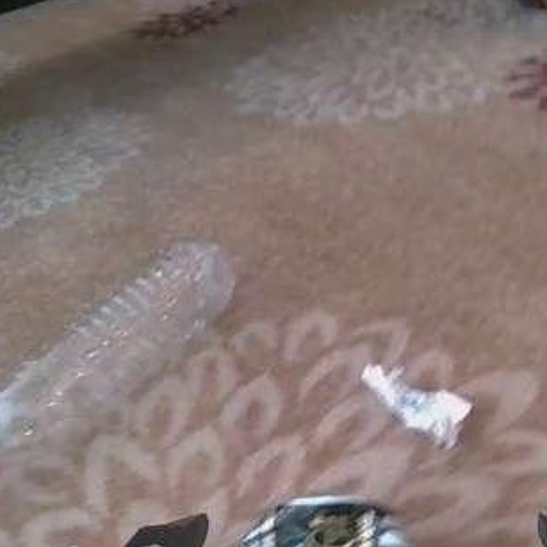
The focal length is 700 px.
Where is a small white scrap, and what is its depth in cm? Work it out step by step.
Location: (439, 412)
Opposite edges: (362, 377), (461, 427)
Span in pixels = √((461 - 362)² + (427 - 377)²) = 111 px
True span ≈ 6.3 cm
Depth = focal length × true span / span in pixels = 700 × 6.3 / 111 = 39.7 cm
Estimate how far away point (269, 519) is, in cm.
30.8
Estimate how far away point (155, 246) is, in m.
0.622
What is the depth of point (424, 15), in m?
1.015
